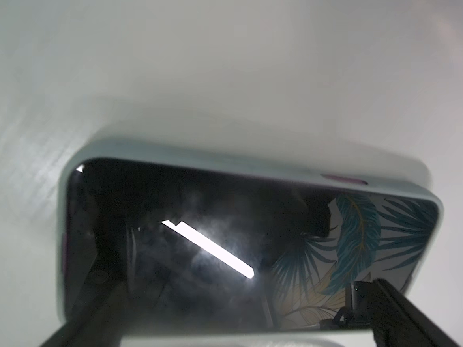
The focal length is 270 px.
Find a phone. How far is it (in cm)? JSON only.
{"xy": [240, 242], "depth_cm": 9.8}
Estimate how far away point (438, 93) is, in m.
0.110
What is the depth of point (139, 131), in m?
0.090
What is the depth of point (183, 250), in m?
0.094
